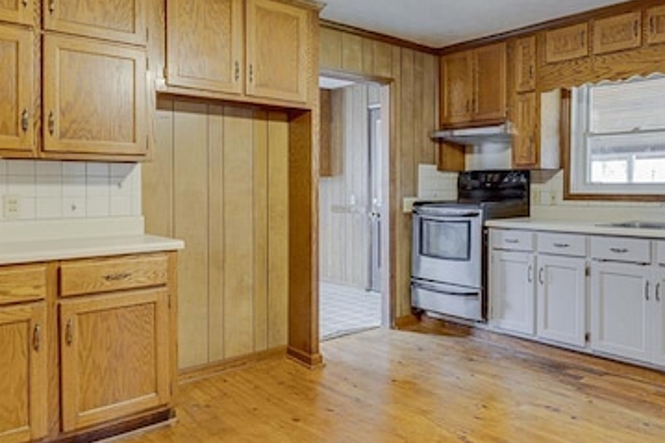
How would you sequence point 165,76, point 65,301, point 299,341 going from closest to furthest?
point 65,301 < point 165,76 < point 299,341

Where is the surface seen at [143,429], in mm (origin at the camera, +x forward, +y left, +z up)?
(3010, 890, -1009)

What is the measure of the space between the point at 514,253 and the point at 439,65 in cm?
192

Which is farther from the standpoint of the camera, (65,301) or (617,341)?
(617,341)

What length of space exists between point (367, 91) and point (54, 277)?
14.2 ft

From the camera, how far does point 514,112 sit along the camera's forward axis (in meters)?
4.28

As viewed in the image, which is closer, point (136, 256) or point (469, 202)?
point (136, 256)

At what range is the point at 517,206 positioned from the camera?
4326mm

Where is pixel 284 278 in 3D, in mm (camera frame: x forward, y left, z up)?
(4144, 311, -402)

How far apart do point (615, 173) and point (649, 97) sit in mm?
593

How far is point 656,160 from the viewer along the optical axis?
368cm

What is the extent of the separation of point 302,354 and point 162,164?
1.52m

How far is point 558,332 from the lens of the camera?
3.65m

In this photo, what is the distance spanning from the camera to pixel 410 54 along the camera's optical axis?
4741 millimetres

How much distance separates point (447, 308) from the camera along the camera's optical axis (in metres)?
4.42

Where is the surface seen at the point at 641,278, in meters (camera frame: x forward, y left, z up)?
(3.16, -1.85, -0.35)

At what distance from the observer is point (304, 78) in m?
3.78

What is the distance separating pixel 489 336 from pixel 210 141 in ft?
8.04

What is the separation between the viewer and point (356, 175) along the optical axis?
21.8 feet

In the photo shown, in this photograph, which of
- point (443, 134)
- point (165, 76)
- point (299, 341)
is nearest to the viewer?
point (165, 76)

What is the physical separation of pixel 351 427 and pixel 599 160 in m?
2.70

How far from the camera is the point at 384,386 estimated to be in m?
3.40
